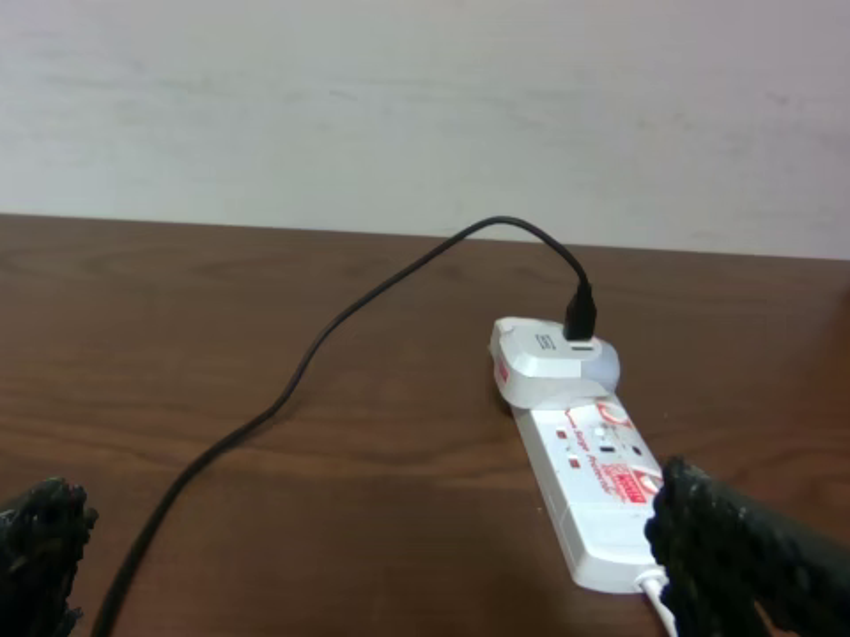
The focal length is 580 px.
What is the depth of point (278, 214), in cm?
61.4
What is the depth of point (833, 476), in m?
0.34
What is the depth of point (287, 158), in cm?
58.2
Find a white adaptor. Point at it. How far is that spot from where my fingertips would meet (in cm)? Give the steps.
Where the fingertips would meet: pixel (351, 526), depth: about 9.5 cm
White adaptor: pixel (595, 466), depth: about 30.4 cm
Ahead = object depth - fingertip depth = 30.4 - 9.5 = 20.9 cm
Right of the fingertips: about 13.0 cm
Down from the fingertips: about 4.5 cm
Distance = sqrt(ahead^2 + right^2 + down^2) = sqrt(20.9^2 + 13.0^2 + 4.5^2) = 25.0 cm
